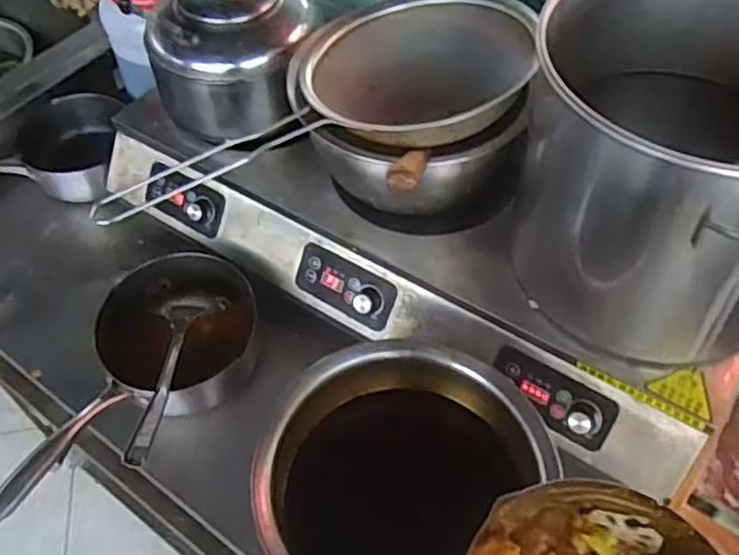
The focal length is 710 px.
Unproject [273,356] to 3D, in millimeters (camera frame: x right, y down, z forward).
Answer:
(-131, 104, 952)

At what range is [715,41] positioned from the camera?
2.268ft

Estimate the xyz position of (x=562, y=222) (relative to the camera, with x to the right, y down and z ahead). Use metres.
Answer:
(0.191, -0.056, 0.716)

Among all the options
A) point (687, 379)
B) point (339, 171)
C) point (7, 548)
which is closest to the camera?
point (687, 379)

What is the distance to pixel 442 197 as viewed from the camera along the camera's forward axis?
0.82 metres

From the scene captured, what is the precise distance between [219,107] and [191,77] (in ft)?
0.18

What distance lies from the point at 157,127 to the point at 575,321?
2.100 ft

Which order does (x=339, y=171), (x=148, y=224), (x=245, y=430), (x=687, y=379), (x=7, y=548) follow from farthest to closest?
(x=7, y=548), (x=148, y=224), (x=245, y=430), (x=339, y=171), (x=687, y=379)

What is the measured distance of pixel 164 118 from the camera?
3.331 feet

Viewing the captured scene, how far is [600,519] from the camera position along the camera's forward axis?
567 millimetres

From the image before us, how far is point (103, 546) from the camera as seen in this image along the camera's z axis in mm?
1454

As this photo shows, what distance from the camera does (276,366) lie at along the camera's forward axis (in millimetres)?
946

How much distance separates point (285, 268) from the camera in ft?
3.03

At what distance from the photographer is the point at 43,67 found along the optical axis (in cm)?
124.8

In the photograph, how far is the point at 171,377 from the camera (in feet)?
2.73

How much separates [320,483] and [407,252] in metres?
0.37

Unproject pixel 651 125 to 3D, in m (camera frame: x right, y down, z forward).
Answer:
(0.297, -0.162, 0.758)

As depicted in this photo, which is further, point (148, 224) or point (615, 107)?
point (148, 224)

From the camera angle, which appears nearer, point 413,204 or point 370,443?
point 413,204

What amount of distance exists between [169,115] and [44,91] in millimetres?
304

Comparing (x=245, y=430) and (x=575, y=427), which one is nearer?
(x=575, y=427)

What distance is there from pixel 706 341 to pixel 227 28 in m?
0.64

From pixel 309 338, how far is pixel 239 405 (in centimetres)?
12.6
